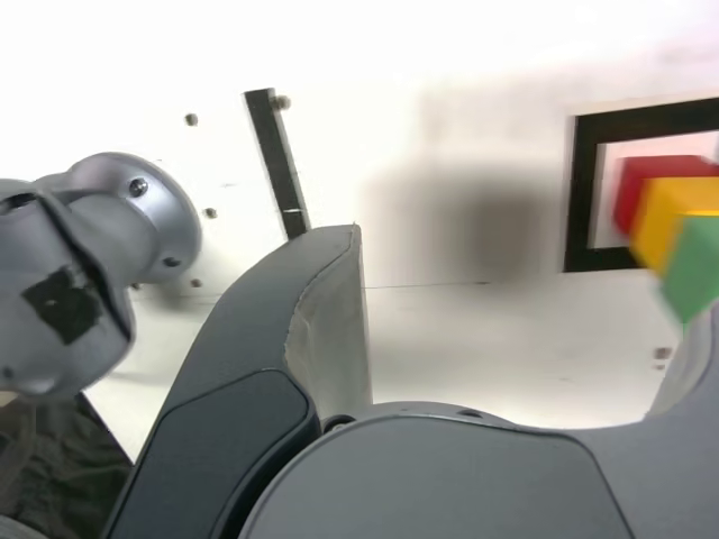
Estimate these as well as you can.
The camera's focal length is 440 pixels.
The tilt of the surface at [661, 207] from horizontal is 89°.
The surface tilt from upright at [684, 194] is 0°.
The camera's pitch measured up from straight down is 34°.
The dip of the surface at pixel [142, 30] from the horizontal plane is 0°.
